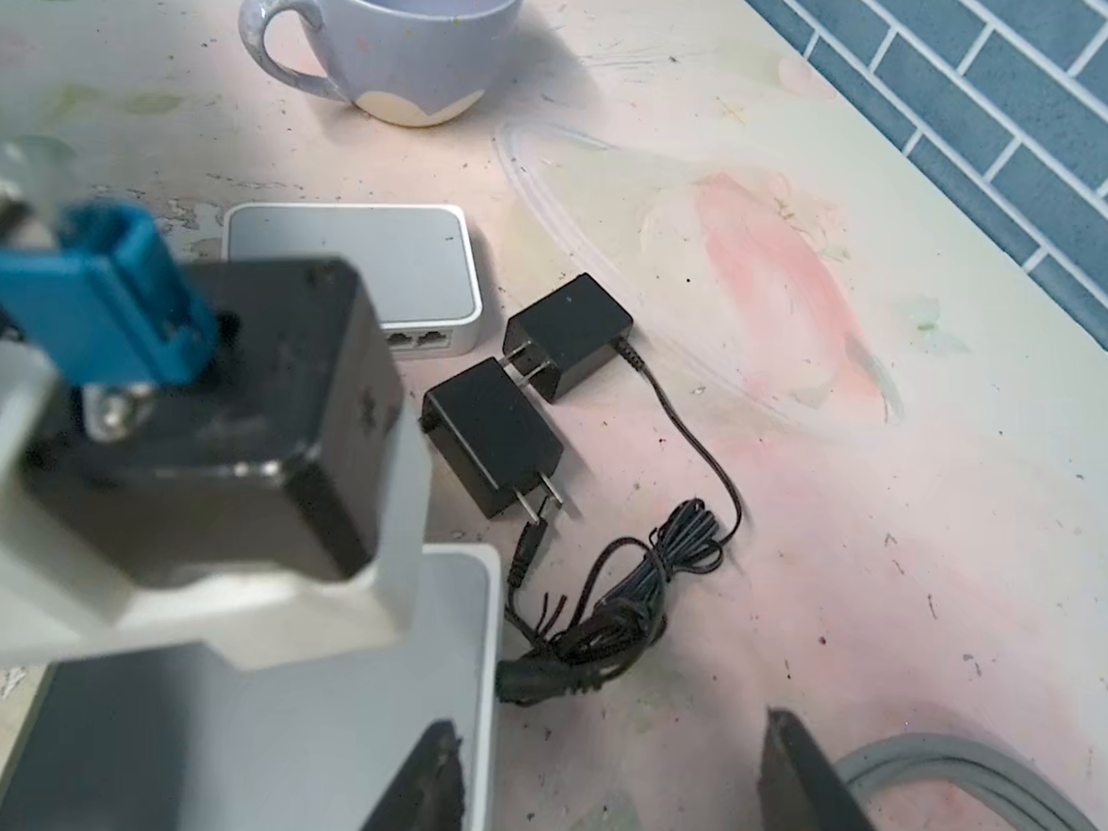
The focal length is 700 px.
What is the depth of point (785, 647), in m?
0.282
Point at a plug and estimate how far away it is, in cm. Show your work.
Pixel: (562, 334)
Edges: (539, 299), (593, 370)
Size in pixels = √((593 - 539)² + (370 - 299)²) = 89 px
Actual size ≈ 3.9 cm
Depth = focal length · actual size / size in pixels = 700 · 3.9 / 89 = 30.7 cm
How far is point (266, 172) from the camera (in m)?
0.353
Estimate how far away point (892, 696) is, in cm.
28.2
